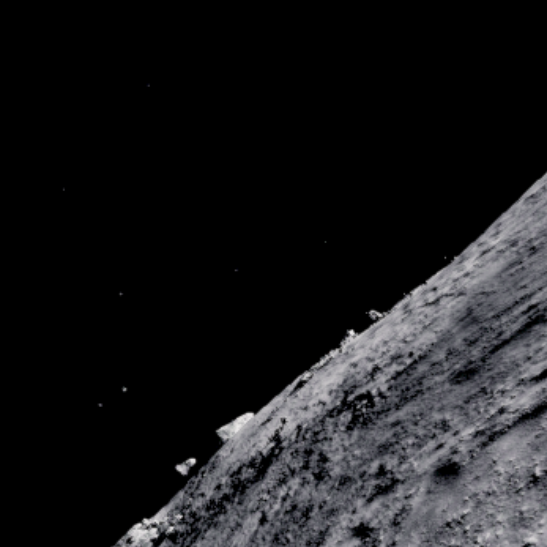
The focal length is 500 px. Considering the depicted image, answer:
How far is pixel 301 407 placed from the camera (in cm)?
3447

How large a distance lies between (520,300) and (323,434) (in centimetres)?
967

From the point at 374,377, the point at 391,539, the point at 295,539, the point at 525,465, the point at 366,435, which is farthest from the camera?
the point at 374,377

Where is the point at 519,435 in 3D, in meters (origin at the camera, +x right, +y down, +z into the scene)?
(2.84, 1.88, 5.49)

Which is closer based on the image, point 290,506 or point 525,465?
point 525,465

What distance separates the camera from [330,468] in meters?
13.8

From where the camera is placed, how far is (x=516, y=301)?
11.9 meters

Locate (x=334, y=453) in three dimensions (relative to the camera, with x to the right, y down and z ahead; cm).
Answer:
(190, 554, 1480)

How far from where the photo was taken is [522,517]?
4.06m

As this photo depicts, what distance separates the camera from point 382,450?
36.4 feet

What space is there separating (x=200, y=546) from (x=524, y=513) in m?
21.8

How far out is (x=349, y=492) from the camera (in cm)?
1061

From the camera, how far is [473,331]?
42.1ft

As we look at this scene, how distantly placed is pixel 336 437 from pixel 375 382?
9.51ft

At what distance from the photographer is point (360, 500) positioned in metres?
9.58

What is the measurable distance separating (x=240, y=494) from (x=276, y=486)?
821cm

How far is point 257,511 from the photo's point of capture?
1717 cm

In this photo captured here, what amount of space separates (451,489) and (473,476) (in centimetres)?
45

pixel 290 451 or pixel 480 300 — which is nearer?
pixel 480 300

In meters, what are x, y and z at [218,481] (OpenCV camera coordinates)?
(-4.22, 16.24, 37.66)

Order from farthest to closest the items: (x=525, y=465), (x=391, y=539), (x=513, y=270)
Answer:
(x=513, y=270)
(x=391, y=539)
(x=525, y=465)

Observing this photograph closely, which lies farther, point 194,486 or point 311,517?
point 194,486

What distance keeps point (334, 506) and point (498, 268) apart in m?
9.98
